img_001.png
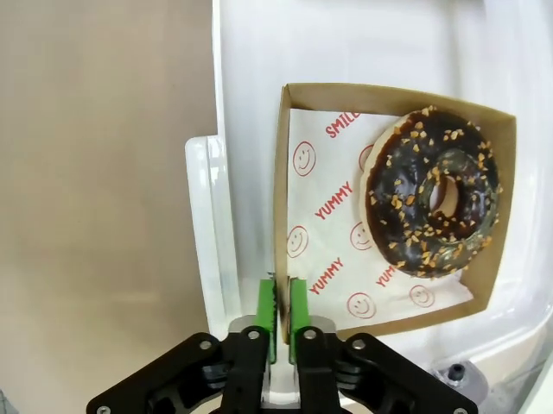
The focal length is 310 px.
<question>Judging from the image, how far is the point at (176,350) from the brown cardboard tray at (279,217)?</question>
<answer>The brown cardboard tray at (279,217) lies at a distance from the point at (176,350) of about 85 millimetres.</answer>
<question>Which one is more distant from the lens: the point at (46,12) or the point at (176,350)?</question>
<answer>Out of the point at (46,12) and the point at (176,350), the one further from the camera is the point at (46,12).</answer>
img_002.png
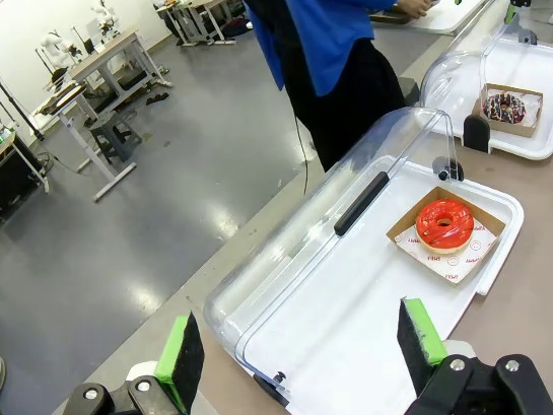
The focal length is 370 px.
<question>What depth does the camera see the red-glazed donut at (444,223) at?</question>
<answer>Measured from the camera, the red-glazed donut at (444,223) is 519 millimetres away.</answer>
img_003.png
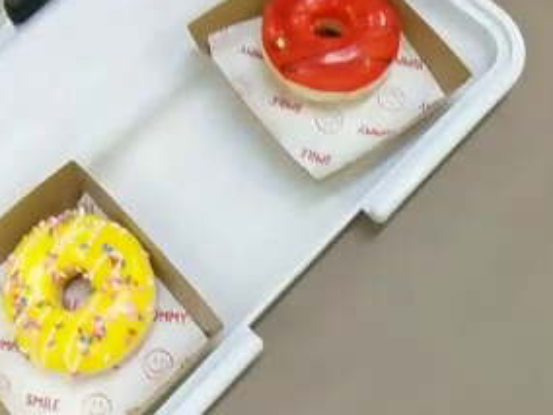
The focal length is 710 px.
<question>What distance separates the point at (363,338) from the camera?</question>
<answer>The camera sees the point at (363,338) at a depth of 411 millimetres.</answer>
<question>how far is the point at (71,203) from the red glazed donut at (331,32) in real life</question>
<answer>The point at (71,203) lies at a distance from the red glazed donut at (331,32) of about 204 millimetres.</answer>
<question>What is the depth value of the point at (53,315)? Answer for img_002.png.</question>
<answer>From where the picture was taken, the point at (53,315) is about 2160 millimetres away.</answer>
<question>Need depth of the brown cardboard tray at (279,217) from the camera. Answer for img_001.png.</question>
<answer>Looking through the camera, the brown cardboard tray at (279,217) is about 157 millimetres away.</answer>
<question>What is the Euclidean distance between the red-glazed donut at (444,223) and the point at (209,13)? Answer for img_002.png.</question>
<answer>As the crow flies, the red-glazed donut at (444,223) to the point at (209,13) is 4814 millimetres.</answer>
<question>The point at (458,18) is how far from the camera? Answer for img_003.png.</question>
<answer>The scene depth at the point at (458,18) is 471 millimetres.</answer>
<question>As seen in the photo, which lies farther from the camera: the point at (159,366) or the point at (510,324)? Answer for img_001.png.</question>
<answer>Measured from the camera, the farther of the point at (159,366) and the point at (510,324) is the point at (510,324).</answer>
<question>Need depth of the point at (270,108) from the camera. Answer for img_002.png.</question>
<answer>Along the camera's viewing axis, the point at (270,108) is 2885 millimetres out.</answer>
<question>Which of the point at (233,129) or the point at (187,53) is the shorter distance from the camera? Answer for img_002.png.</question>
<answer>Between the point at (233,129) and the point at (187,53), the one closer to the camera is the point at (233,129).</answer>
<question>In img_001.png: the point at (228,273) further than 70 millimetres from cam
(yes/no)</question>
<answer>Yes.</answer>
